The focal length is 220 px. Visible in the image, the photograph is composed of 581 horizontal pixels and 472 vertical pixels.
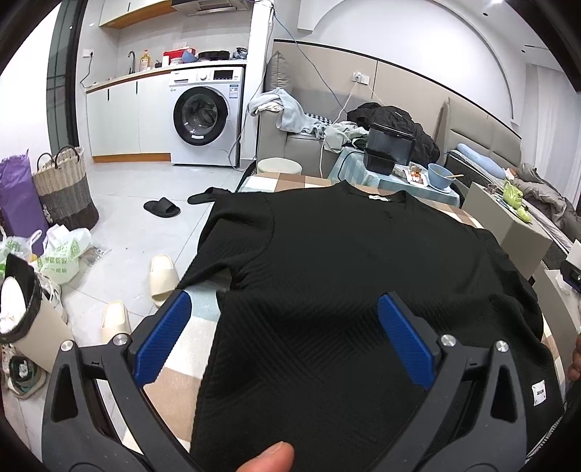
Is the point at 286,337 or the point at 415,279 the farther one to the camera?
the point at 415,279

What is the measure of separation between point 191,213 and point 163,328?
1410mm

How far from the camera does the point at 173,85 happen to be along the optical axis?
162.3 cm

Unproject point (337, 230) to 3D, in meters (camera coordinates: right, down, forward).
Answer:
(0.090, 0.000, 0.381)

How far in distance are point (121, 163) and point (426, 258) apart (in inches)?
113.97

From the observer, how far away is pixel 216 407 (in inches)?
6.07

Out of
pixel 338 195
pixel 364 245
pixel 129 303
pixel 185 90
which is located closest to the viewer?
pixel 364 245

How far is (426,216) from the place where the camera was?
46.4 centimetres

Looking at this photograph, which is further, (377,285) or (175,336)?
(377,285)

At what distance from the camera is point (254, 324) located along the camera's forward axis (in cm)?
19.3

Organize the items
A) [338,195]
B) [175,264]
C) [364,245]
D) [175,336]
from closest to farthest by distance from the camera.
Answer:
[175,336], [364,245], [338,195], [175,264]

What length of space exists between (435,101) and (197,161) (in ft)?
10.37

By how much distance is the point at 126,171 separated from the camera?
6.123 ft

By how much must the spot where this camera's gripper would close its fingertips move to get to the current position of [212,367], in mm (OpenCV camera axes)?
(-65, 90, 40)

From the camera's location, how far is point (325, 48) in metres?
1.96

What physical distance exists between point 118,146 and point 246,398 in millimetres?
3022

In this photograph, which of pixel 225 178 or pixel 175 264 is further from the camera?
pixel 225 178

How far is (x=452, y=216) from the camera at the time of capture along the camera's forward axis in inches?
21.73

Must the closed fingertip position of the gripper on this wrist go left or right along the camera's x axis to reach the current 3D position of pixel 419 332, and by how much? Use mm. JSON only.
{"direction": "right", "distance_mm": 56}

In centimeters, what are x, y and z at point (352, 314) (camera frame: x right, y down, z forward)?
(7.3, 9.1, 22.5)

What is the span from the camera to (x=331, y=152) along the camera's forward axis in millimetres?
1603

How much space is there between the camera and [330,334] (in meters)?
0.22

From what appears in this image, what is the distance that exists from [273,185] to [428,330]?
0.52 m

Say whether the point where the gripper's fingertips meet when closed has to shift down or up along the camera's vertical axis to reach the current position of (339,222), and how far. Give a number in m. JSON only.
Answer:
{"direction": "up", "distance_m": 0.049}

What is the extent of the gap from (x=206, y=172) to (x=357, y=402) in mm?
2044

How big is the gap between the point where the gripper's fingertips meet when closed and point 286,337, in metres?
0.10

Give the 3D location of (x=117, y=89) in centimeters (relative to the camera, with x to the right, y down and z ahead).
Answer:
(-196.2, -165.7, 169.0)
